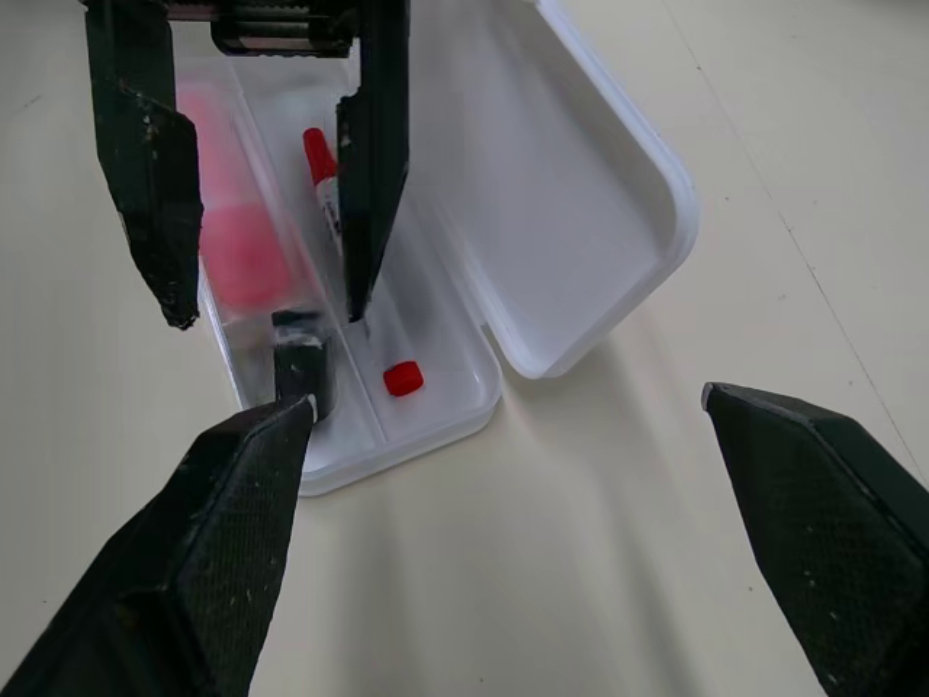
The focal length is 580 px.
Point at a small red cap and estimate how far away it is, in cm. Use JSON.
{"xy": [404, 381], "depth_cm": 20.3}
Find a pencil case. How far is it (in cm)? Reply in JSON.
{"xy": [436, 289], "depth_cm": 22.6}
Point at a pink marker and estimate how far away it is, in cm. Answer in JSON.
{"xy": [240, 240], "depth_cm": 21.1}
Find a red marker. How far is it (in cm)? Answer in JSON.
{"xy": [321, 174], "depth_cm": 24.1}
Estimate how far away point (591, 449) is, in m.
0.209
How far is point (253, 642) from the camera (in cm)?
7.4
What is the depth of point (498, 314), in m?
0.216
